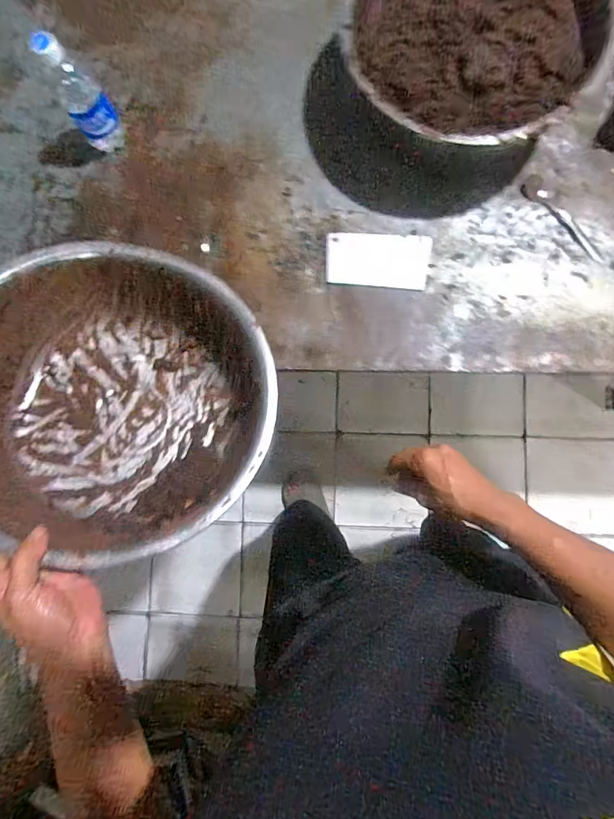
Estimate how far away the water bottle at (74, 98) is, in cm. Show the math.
Edges: (36, 31), (117, 149)
Real span ≈ 20.7 cm
Apparent span = √((117 - 36)² + (149 - 31)²) = 143 px
Focal length ≈ 420 px
Depth = focal length × real span / apparent span = 420 × 20.7 / 143 = 60.8 cm
